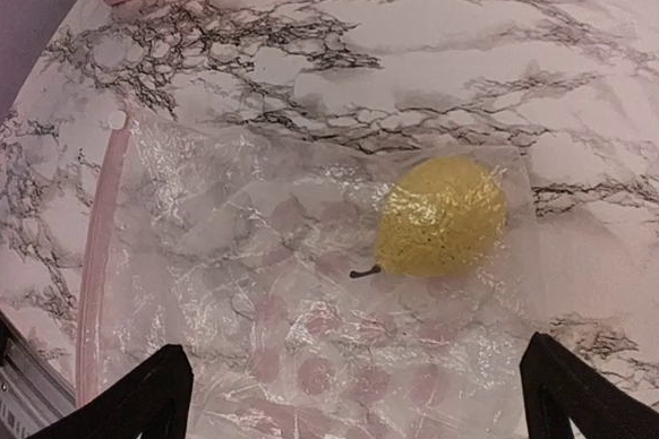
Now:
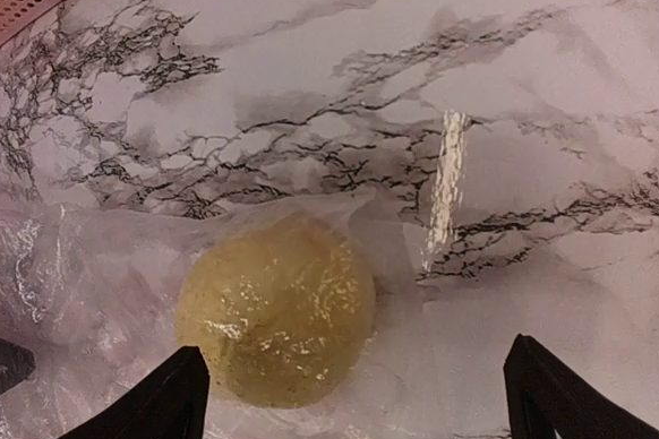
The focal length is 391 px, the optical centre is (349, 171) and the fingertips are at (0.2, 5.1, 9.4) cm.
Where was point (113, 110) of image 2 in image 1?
[279, 76]
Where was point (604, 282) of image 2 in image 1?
[615, 232]
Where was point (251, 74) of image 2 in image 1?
[406, 75]
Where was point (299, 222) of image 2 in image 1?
[466, 158]
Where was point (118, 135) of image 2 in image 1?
[284, 95]
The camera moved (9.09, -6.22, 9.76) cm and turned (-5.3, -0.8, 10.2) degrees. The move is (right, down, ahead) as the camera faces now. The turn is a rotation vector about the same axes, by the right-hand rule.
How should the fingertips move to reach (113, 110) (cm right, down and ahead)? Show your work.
Match in image 1: (279, 76)
Lens distortion: too large to triangulate
Estimated depth ≈ 24.0 cm
Right of the camera ≈ -16.7 cm
Down from the camera ≈ -4.3 cm
Offset = (right, down, depth) - fingertips = (-16.7, -4.3, 24.0) - (0.2, 5.1, 9.4) = (-16.9, -9.4, 14.6) cm
Is that point where the fingertips would close? no
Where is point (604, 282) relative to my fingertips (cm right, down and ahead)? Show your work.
Match in image 1: (615, 232)
Lens distortion: too large to triangulate
Estimated depth ≈ 14.3 cm
Right of the camera ≈ 11.3 cm
Down from the camera ≈ 4.9 cm
Offset = (right, down, depth) - fingertips = (11.3, 4.9, 14.3) - (0.2, 5.1, 9.4) = (11.1, -0.2, 4.9) cm
Is that point where the fingertips would close? no
